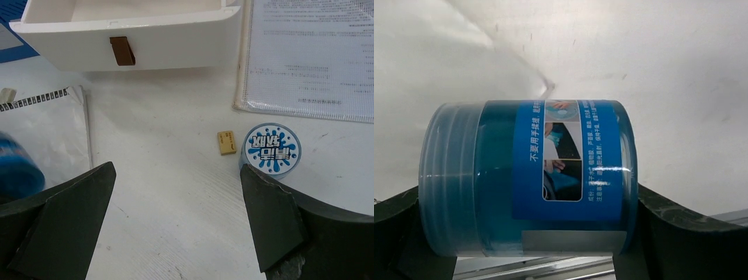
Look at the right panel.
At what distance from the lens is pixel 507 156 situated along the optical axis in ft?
0.271

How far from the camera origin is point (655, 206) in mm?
88

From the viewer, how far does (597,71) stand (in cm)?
24.0

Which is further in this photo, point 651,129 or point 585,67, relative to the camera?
point 651,129

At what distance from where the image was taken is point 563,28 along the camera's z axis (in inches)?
8.83

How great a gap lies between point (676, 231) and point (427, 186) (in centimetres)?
7.1

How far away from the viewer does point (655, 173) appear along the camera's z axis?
0.282 m

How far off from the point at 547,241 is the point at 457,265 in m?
0.218

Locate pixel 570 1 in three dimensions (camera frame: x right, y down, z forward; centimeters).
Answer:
(0.8, -11.2, 22.0)

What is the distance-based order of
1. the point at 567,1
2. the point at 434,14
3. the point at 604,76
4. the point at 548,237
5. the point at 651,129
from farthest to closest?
the point at 651,129, the point at 604,76, the point at 567,1, the point at 434,14, the point at 548,237

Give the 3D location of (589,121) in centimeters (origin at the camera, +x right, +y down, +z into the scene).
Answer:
(0.9, -0.6, 9.2)

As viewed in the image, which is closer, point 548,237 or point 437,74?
point 548,237

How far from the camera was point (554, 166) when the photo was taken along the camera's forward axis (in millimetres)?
83

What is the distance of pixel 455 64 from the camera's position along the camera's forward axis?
201 millimetres

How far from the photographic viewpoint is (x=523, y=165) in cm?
8.2

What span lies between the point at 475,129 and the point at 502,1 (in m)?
0.161

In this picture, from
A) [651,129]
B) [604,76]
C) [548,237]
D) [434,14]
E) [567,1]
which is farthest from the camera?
[651,129]

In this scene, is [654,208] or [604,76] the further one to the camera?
[604,76]

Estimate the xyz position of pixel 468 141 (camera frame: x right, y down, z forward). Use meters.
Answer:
(-0.029, 0.000, 0.084)

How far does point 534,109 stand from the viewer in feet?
0.313

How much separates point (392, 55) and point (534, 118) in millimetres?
155

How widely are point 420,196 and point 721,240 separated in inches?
3.13

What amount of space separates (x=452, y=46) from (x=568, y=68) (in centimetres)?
9.4
